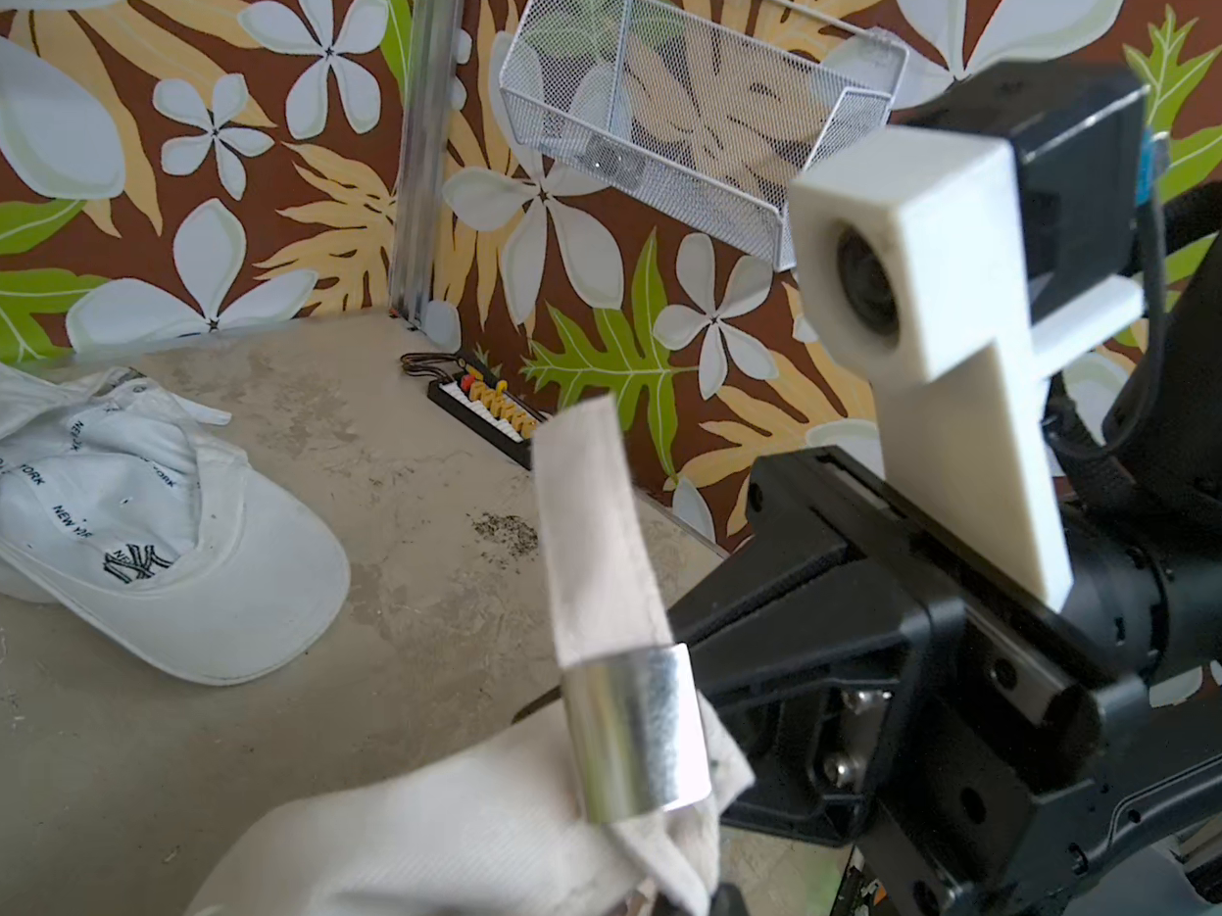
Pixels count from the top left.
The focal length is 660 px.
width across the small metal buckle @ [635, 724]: 1.9cm
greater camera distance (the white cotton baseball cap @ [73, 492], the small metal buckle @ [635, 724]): The white cotton baseball cap
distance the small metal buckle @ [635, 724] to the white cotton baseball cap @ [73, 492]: 53.1cm
